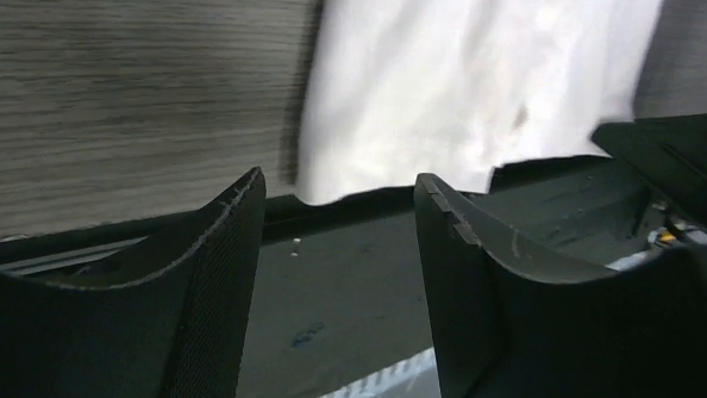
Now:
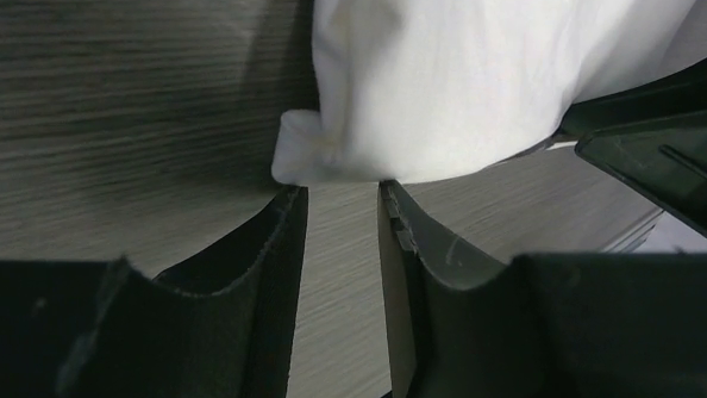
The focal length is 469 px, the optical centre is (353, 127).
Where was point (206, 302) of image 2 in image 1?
on the gripper
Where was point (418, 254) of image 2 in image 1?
on the gripper
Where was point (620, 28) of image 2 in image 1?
out of view
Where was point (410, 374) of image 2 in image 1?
on the gripper
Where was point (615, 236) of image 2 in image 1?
out of view
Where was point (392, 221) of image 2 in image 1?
on the gripper
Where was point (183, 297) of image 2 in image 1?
on the gripper
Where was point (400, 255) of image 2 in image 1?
on the gripper
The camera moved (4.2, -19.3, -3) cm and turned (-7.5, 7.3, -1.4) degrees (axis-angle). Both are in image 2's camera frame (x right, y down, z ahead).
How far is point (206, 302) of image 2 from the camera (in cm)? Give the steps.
Same point in image 1: it moves with the camera, so can't triangulate
Estimated depth ~ 4.3 cm
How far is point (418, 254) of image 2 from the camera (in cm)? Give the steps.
Same point in image 1: it moves with the camera, so can't triangulate
Estimated depth ~ 8.3 cm
